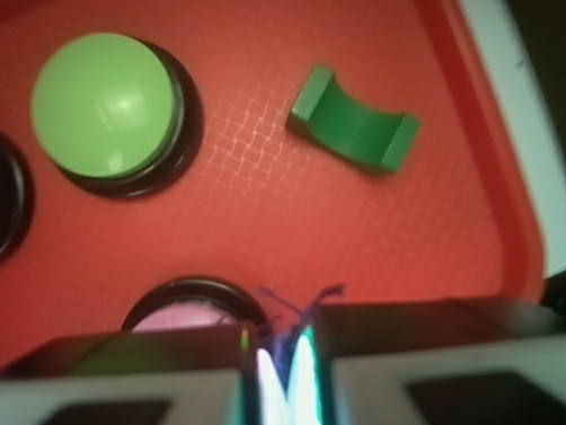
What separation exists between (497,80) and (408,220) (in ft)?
0.329

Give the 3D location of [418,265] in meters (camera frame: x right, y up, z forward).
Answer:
(0.078, -0.030, 0.211)

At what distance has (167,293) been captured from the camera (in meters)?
0.187

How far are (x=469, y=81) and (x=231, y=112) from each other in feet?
0.435

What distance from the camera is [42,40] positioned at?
206 millimetres

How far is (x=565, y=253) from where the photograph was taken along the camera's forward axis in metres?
0.218

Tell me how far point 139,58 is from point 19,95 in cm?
8.9

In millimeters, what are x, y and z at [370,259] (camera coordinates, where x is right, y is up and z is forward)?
(50, -27, 210)

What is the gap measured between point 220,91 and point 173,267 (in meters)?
0.101

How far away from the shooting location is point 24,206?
0.197 meters

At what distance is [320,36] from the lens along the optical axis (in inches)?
8.23

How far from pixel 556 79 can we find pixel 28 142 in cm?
32.0

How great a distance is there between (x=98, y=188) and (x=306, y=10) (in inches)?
5.88

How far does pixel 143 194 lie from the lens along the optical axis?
7.87 inches

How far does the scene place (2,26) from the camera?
0.676ft

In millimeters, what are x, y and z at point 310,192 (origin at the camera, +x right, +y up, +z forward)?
(15, 11, 209)

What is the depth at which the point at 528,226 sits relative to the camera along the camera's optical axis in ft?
0.664

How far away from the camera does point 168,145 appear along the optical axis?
0.594ft
